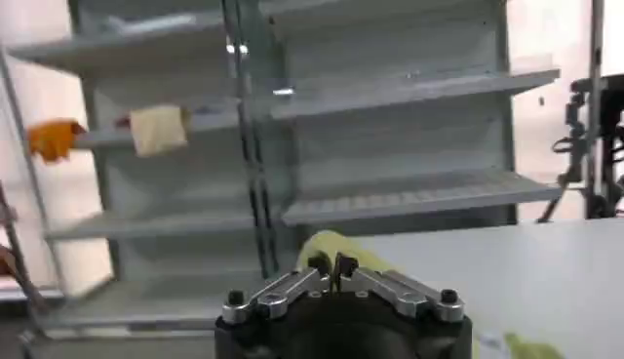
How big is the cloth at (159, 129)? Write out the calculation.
Physical size ≈ 18.5 cm
Edge pixels: (133, 135), (183, 124)
Size in the image = √((183 - 133)² + (135 - 124)²) = 51 px
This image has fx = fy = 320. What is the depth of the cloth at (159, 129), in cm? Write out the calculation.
Depth = focal length · physical size / size in the image = 320 · 18.5 / 51 = 116.1 cm
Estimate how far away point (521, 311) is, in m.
0.367
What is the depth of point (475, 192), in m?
1.077
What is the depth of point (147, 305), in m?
1.315
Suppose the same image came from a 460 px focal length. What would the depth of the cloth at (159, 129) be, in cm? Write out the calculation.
Depth = focal length · physical size / size in the image = 460 · 18.5 / 51 = 166.9 cm
